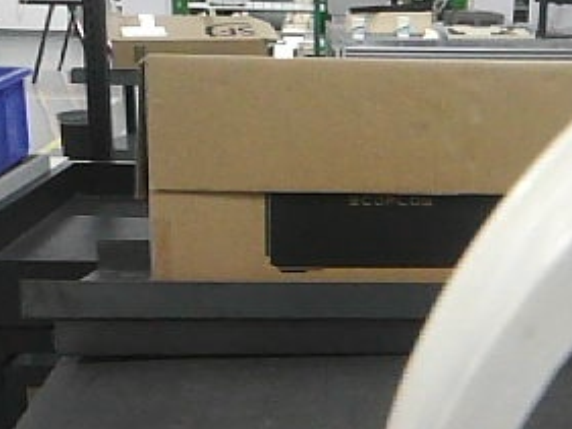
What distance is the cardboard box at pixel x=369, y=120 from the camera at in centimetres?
95.9 cm.
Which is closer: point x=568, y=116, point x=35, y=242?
Point x=568, y=116.
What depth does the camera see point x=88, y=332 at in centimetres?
98.3 cm.
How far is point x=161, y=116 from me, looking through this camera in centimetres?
96.3 cm.
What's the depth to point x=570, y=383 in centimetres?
92.2 cm.
